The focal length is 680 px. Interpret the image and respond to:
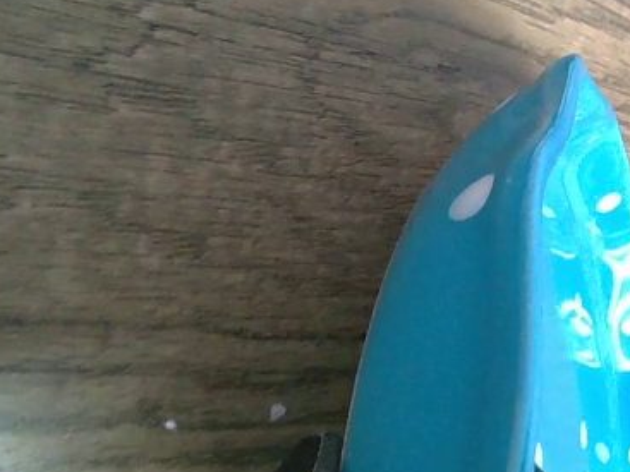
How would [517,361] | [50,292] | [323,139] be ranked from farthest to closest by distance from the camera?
[323,139] > [50,292] > [517,361]

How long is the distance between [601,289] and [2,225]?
12.2cm

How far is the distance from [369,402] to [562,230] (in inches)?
3.00

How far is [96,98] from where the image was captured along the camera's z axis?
11.9 cm

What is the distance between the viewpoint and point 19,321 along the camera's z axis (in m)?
0.118

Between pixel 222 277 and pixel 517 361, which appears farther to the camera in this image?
pixel 222 277

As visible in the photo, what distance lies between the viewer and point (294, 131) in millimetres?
141

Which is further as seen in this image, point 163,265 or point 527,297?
point 163,265

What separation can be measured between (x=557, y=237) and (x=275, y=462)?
8.0cm

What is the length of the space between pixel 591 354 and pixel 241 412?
0.264 ft

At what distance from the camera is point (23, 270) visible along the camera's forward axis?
0.383 ft

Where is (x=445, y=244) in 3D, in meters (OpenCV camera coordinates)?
(0.017, 0.001, 0.088)

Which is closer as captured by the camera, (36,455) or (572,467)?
(36,455)

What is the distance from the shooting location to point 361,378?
8.8 cm

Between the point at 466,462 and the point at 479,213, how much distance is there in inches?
1.25

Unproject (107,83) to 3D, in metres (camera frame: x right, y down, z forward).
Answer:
(-0.035, -0.026, 0.119)

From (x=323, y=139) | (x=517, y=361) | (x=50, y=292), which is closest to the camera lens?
(x=517, y=361)

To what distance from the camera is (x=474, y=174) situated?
0.308 ft

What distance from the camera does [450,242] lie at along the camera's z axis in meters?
0.087

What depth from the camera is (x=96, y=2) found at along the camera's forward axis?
11.6 centimetres

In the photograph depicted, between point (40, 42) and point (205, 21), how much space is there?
0.094 feet

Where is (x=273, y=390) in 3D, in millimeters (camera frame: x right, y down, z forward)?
(-9, 34, 149)

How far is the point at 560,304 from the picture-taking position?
14.5 cm
